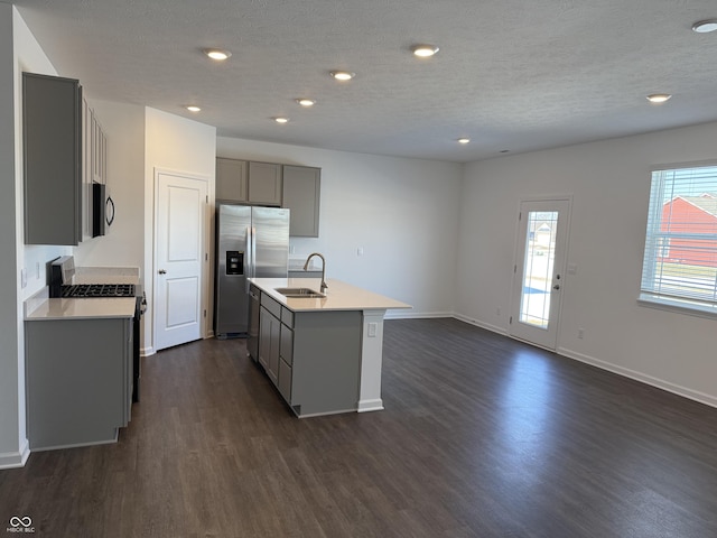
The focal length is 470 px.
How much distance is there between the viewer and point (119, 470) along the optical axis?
9.02 feet

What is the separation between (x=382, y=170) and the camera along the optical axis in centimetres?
745

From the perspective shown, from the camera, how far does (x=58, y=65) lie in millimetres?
3537

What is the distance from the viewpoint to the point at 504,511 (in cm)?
252

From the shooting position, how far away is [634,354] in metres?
5.07

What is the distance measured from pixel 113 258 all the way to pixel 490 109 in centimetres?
401

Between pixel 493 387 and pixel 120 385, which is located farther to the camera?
pixel 493 387

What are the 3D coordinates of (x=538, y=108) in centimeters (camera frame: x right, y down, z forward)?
(160, -143, 416)

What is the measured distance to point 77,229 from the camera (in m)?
2.87

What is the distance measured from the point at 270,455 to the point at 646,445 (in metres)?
2.73

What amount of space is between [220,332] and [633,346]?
15.8 feet

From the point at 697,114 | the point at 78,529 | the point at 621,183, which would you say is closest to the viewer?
the point at 78,529

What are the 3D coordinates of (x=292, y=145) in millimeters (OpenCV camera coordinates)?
(-953, -1800, 6785)

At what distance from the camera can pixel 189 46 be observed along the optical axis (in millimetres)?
3029

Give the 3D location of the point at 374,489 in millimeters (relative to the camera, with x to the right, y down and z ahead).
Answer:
(93, 1267, 2686)

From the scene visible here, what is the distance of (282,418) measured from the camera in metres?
3.60

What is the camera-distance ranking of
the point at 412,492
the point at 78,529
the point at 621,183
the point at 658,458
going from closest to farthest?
the point at 78,529 < the point at 412,492 < the point at 658,458 < the point at 621,183

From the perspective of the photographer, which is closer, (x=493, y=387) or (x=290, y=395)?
(x=290, y=395)

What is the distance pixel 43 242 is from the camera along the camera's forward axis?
284cm

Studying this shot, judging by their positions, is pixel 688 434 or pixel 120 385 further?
pixel 688 434

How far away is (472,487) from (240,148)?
530 centimetres

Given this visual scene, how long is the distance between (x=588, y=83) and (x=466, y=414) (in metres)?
2.71

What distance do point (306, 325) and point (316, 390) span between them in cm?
53
